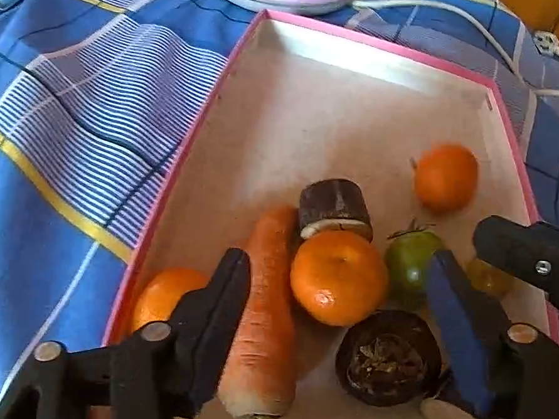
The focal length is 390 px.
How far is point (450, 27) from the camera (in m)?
0.373
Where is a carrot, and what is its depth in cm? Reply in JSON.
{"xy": [258, 376], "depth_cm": 11.0}
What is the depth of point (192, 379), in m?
0.064
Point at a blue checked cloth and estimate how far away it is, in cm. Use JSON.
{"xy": [7, 146], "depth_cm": 15.2}
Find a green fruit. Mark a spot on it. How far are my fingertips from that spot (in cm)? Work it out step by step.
Where the fingertips would meet: at (336, 254), depth ≈ 13.1 cm
Green fruit: at (408, 254), depth ≈ 15.8 cm
Forward = object depth - fingertip depth = 15.8 - 13.1 = 2.7 cm
Right of the fingertips ≈ 3.1 cm
Down from the fingertips ≈ 0.8 cm
Total distance = sqrt(forward^2 + right^2 + down^2) = sqrt(2.7^2 + 3.1^2 + 0.8^2) = 4.2 cm
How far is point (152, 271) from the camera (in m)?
0.131
